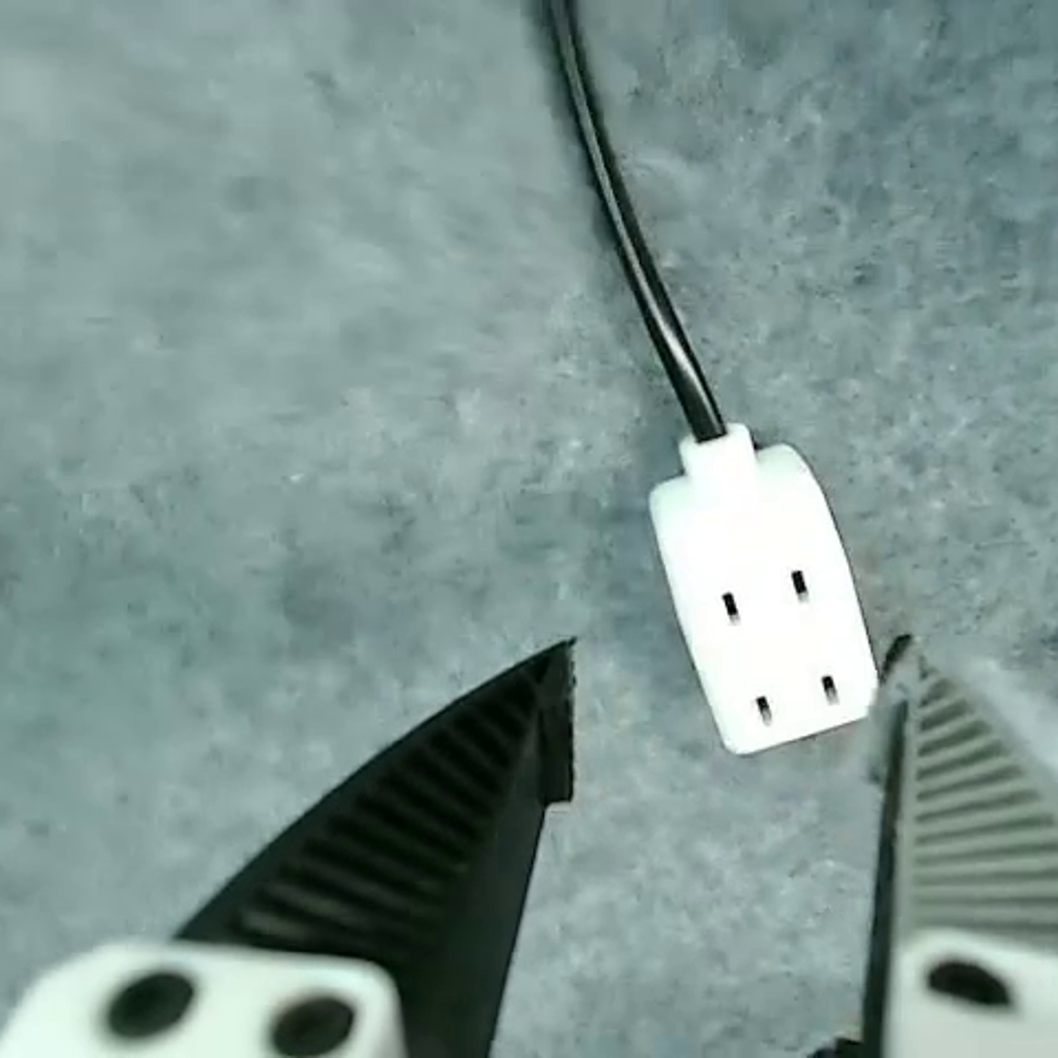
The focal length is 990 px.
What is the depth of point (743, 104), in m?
0.15
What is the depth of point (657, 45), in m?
0.14
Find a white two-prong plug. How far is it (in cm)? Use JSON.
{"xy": [746, 530], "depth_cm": 16.3}
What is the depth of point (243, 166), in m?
0.15
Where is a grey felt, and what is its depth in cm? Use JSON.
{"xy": [300, 424], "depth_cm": 16.9}
